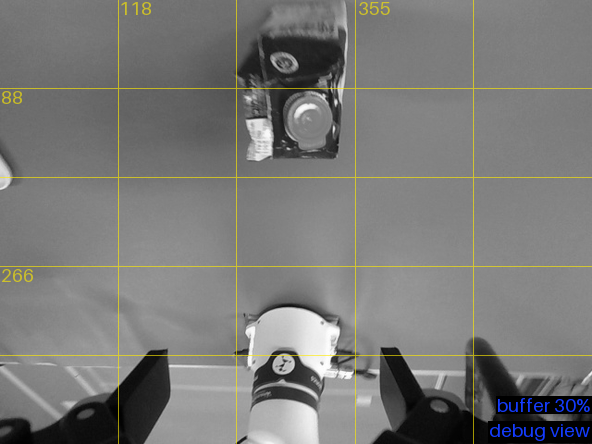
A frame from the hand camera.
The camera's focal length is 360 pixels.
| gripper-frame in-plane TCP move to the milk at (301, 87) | Right 1.4 centimeters / up 13.8 centimeters. |
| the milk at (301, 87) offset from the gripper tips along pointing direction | 8.0 centimeters. |
